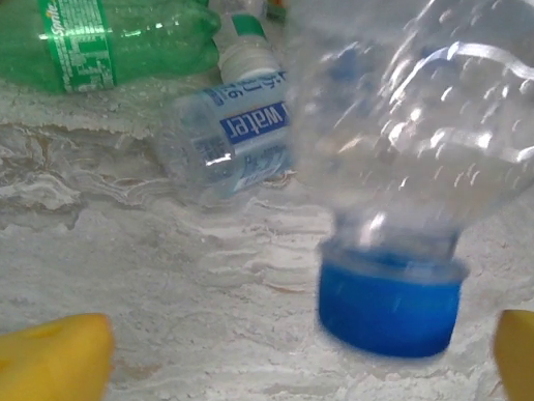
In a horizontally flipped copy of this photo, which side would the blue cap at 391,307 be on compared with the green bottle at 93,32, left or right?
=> left
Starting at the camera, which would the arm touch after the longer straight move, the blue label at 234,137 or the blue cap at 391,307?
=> the blue label
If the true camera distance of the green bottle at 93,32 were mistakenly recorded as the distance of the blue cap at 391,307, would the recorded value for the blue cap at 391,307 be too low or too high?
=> too high
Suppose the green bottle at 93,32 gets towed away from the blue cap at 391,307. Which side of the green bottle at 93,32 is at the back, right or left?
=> right
